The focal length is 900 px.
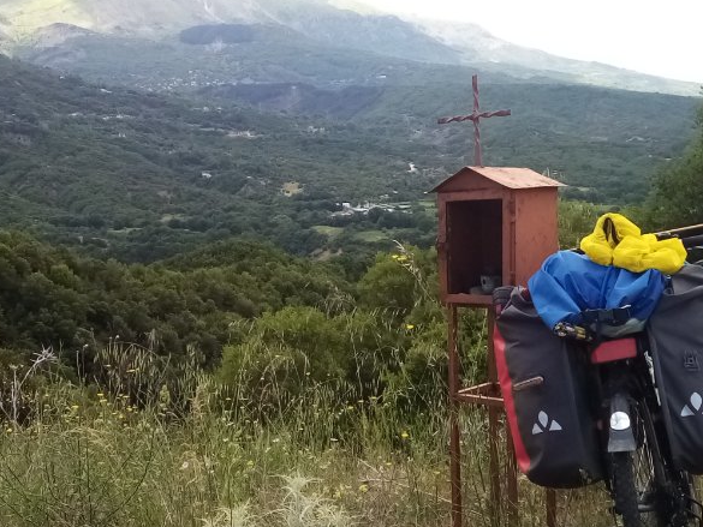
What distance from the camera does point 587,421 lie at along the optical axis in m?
2.46

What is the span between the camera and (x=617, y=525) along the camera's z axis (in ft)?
9.60

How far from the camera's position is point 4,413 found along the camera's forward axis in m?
4.31

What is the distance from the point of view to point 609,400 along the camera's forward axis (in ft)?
8.28

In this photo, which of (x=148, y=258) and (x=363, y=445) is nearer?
(x=363, y=445)

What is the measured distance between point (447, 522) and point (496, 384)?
52 cm

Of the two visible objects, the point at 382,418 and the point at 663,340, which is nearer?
the point at 663,340

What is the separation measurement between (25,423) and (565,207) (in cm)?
1642

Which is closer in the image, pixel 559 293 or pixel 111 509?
pixel 559 293

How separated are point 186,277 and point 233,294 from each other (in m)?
5.76

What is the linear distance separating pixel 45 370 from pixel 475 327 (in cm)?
1080

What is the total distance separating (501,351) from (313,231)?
239ft

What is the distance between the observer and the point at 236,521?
288 centimetres

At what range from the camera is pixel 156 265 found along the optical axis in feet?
168

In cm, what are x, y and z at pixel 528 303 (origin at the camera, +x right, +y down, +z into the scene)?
(49, 11, 260)

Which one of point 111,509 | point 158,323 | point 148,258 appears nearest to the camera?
point 111,509

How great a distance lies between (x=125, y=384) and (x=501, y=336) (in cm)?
264

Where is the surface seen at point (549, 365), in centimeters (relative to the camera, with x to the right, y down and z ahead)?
(52, 27, 247)

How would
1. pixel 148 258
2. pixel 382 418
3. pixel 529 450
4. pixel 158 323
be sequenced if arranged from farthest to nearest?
pixel 148 258 → pixel 158 323 → pixel 382 418 → pixel 529 450

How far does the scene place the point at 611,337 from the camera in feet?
8.21

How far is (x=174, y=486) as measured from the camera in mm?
3338

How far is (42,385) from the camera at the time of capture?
13.8ft

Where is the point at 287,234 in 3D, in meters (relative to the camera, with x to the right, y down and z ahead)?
(-5.44, -2.39, 76.29)
